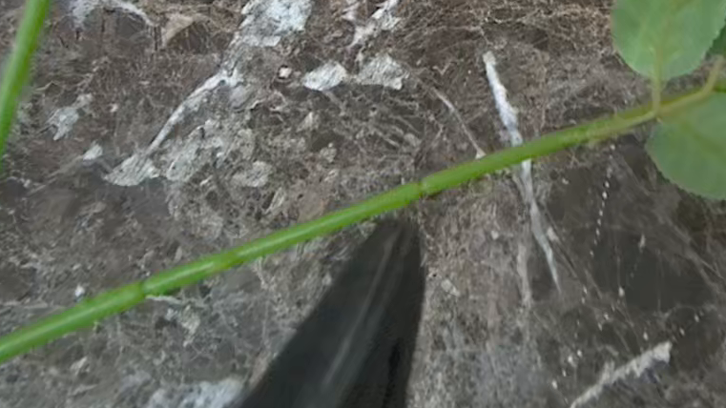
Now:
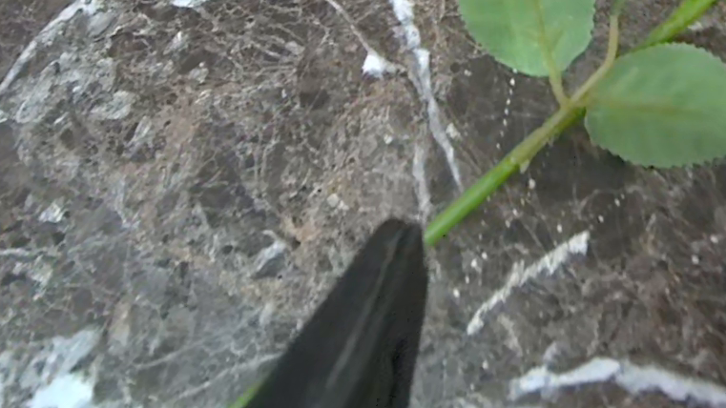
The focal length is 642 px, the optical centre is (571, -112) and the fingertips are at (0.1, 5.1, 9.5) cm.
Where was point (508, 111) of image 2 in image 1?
[601, 221]
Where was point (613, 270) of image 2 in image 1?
[693, 380]
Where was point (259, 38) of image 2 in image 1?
[381, 127]
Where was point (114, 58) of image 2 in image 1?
[252, 130]
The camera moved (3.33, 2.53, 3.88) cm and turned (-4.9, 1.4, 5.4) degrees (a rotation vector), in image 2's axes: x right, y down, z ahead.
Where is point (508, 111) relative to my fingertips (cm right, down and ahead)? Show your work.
Match in image 1: (601, 221)
Lens distortion: small
Without the rotation = (601, 221) rotated by (4.9, -1.4, -5.4) degrees = (612, 150)
Disparity in x = 612 - 508 = 104 px
Pixels from centre = 612 - 571 = 41 px
Depth = (focal length × move right - pixels from centre × move ahead) / disparity = (642 × 3.33 - 41 × 3.88) / 104 = (2137.86 - 159.08) / 104 = 1978.78 / 104 = 19.0 cm
Right of the camera ≈ -1.9 cm
Down from the camera ≈ 6.1 cm
Offset = (right, down, depth) - fingertips = (-1.9, 6.1, 19.0) - (0.1, 5.1, 9.5) = (-2.0, 1.0, 9.5) cm
Between the fingers? no
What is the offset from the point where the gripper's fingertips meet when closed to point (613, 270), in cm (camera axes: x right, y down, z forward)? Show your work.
Match in image 1: (693, 380)
Lens distortion: small
Without the rotation = (693, 380) rotated by (4.9, -1.4, -5.4) degrees = (711, 284)
Disparity in x = 711 - 613 = 98 px
Pixels from centre = 711 - 571 = 140 px
Depth = (focal length × move right - pixels from centre × move ahead) / disparity = (642 × 3.33 - 140 × 3.88) / 98 = (2137.86 - 543.2) / 98 = 1594.66 / 98 = 16.3 cm
Right of the camera ≈ 1.1 cm
Down from the camera ≈ 9.0 cm
Offset = (right, down, depth) - fingertips = (1.1, 9.0, 16.3) - (0.1, 5.1, 9.5) = (1.0, 3.9, 6.8) cm
Between the fingers? no
